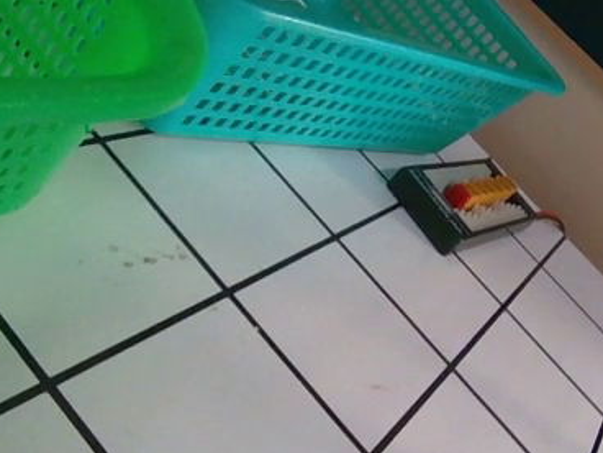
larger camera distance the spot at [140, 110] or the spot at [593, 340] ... The spot at [593, 340].
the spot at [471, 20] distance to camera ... 54 cm.
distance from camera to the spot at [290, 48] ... 31 cm.
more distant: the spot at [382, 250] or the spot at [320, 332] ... The spot at [382, 250].
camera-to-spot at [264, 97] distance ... 35 cm.
